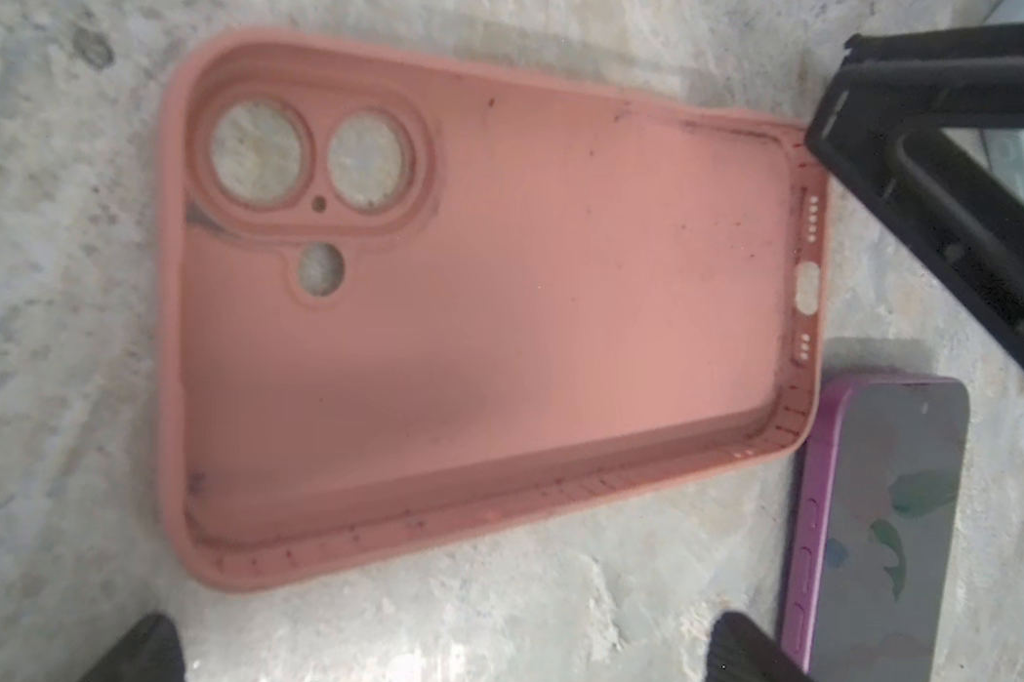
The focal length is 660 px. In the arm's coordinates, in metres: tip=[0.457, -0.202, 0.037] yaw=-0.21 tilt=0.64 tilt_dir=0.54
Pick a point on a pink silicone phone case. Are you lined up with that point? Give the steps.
Pink silicone phone case: at (477, 321)
Where the gripper would land, going straight down: (372, 578)
Error right in the image ≈ 0.020 m
Error up in the image ≈ 0.041 m
Image right, in the arm's axes = (cos(yaw), sin(yaw)) = (cos(-0.21), sin(-0.21)) = (0.978, -0.208)
Image up, in the arm's axes = (-sin(yaw), cos(yaw)) = (0.208, 0.978)
Move = error right · image right + error up · image up = 0.020 · (0.978, -0.208) + 0.041 · (0.208, 0.978) = (0.028, 0.036) m
Goal = tip + move = (0.457, -0.202) + (0.028, 0.036) = (0.485, -0.166) m
Distance to move = √(0.028² + 0.036²) = 0.046 m
Lined up (within 0.02 m)? 0.046 ≥ 0.02, so no
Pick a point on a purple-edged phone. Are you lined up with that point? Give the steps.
Purple-edged phone: at (872, 512)
Where the gripper would land, going straight down: (372, 578)
Error right in the image ≈ 0.145 m
Error up in the image ≈ -0.015 m, ignoring height (the point only appears above the landing spot because of the viewpoint)
Image right, in the arm's axes = (cos(yaw), sin(yaw)) = (cos(-0.21), sin(-0.21)) = (0.978, -0.208)
Image up, in the arm's axes = (-sin(yaw), cos(yaw)) = (0.208, 0.978)
Move = error right · image right + error up · image up = 0.145 · (0.978, -0.208) + (-0.015) · (0.208, 0.978) = (0.139, -0.045) m
Goal = tip + move = (0.457, -0.202) + (0.139, -0.045) = (0.596, -0.247) m
Distance to move = √(0.139² + (-0.045)²) = 0.146 m
Lined up (within 0.02 m)? 0.146 ≥ 0.02, so no
